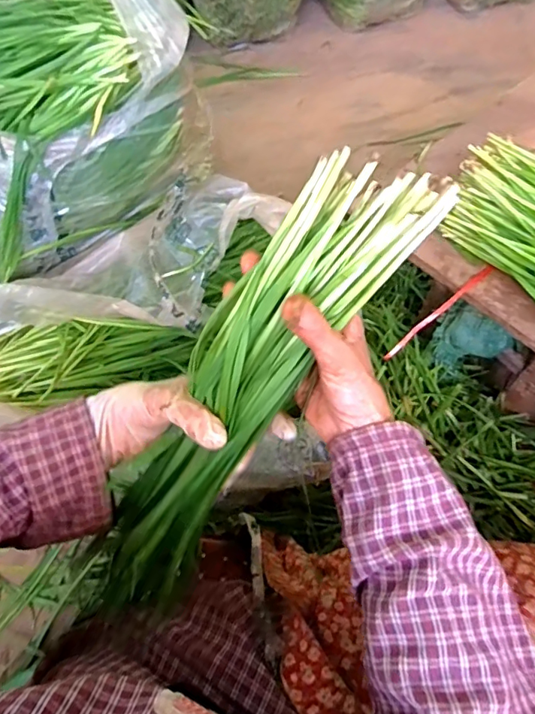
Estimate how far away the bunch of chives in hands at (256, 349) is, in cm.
35.1
